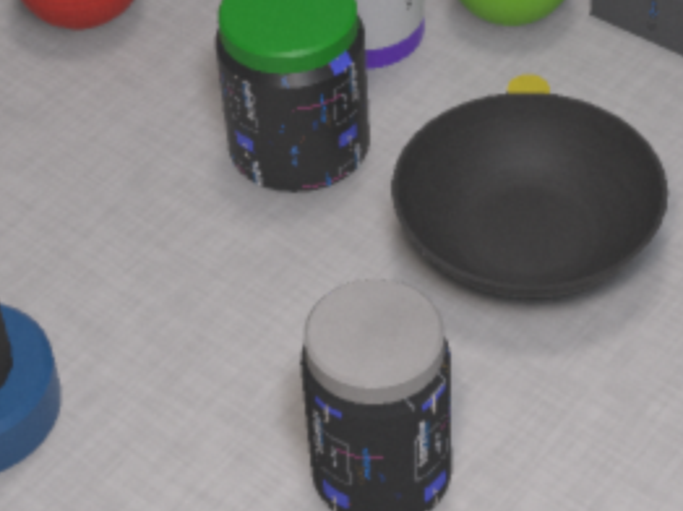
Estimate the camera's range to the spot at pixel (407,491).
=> approx. 83 centimetres
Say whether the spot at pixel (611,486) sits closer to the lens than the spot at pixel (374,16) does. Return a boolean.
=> true
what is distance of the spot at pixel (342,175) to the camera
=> approx. 99 centimetres
